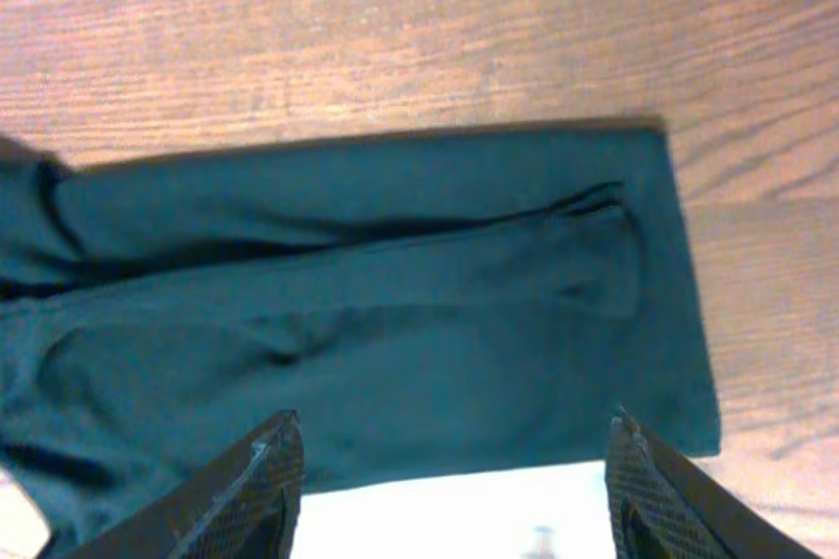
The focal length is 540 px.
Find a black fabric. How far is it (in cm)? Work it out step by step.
Location: (425, 291)
Edges: (316, 146), (328, 489)
Apparent span = √((328 − 316)² + (489 − 146)²) = 343 px
Actual span ≈ 25.5 cm
Depth = focal length × actual span ÷ apparent span = 540 × 25.5 ÷ 343 = 40.1 cm
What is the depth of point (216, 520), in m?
0.062
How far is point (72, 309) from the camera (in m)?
0.373
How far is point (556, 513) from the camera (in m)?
0.391
